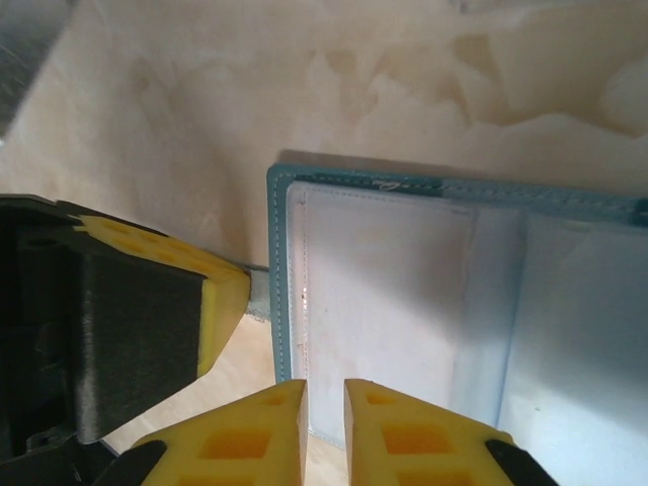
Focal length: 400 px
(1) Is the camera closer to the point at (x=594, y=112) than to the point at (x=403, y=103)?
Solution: yep
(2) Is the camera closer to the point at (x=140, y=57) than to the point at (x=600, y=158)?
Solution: nope
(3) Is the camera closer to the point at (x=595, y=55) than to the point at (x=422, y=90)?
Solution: yep
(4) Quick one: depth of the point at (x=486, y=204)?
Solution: about 10.0 cm
